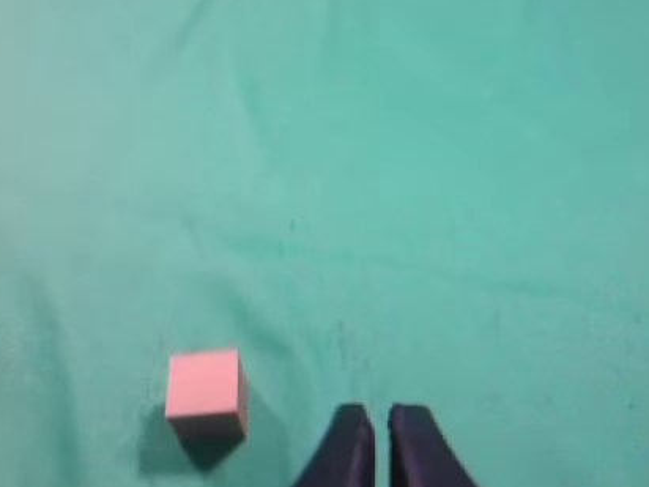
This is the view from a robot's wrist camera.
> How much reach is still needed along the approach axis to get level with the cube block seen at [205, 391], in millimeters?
164 millimeters
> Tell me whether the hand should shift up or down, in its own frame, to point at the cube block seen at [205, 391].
down
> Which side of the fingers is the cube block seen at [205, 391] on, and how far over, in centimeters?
left by 6.7 centimeters
